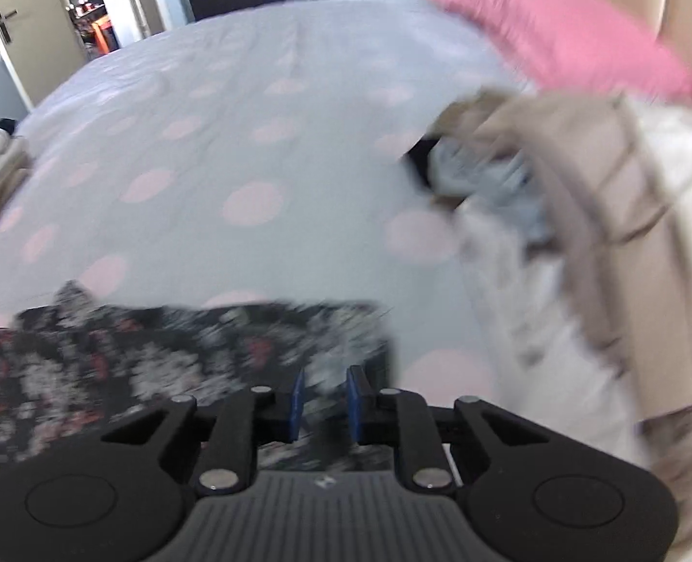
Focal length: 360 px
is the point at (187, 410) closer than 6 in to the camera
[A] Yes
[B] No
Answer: A
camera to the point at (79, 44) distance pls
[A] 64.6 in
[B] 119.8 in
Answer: A
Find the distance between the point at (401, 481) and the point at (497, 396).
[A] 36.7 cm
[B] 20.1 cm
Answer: B
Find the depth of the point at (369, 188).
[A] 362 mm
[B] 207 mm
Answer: A
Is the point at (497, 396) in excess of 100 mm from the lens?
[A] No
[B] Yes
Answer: B
